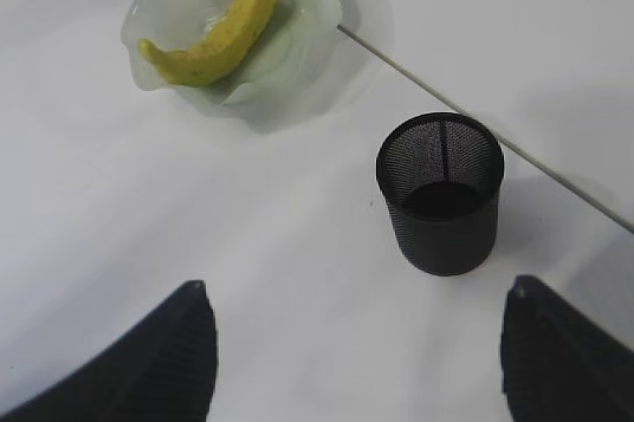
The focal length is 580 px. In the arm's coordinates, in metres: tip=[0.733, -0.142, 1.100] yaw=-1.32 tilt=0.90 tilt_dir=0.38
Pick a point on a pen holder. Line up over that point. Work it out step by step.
Pen holder: pixel (440, 208)
Spot straight below the gripper: (421, 412)
Error right in the picture ≈ 0.025 m
Error up in the picture ≈ 0.151 m
Picture right, in the arm's axes = (cos(yaw), sin(yaw)) = (cos(-1.32), sin(-1.32)) = (0.248, -0.969)
Picture up, in the arm's axes = (-sin(yaw), cos(yaw)) = (0.969, 0.248)
Move = error right · picture right + error up · picture up = 0.025 · (0.248, -0.969) + 0.151 · (0.969, 0.248) = (0.153, 0.013) m
Goal = tip + move = (0.733, -0.142) + (0.153, 0.013) = (0.886, -0.129) m
Distance to move = √(0.153² + 0.013²) = 0.154 m
Lined up to begin with (within 0.02 m)? 0.154 ≥ 0.02, so no
